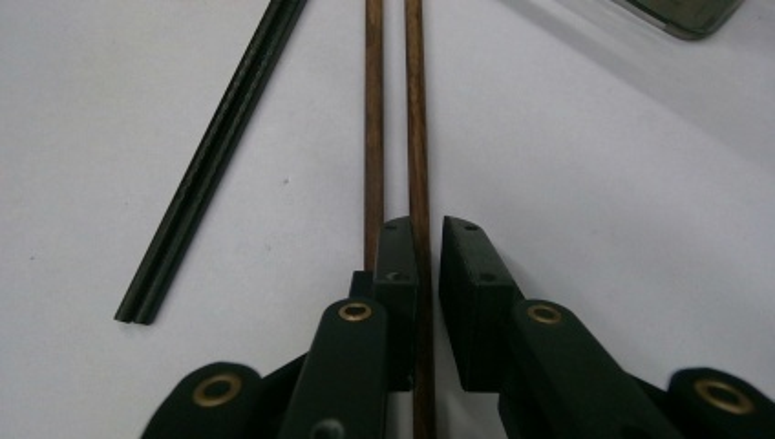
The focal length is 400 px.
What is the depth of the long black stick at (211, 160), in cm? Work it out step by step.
Physical span ≈ 1.0 cm
Endpoints: (196, 153), (226, 168)
Apparent span = sqrt((226 - 196)^2 + (168 - 153)^2) = 34 px
Distance from the camera = focal length * physical span / apparent span = 400 * 1.0 / 34 = 11.8 cm
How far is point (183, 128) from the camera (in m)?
0.13
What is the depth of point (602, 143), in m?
0.13
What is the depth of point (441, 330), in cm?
9.0
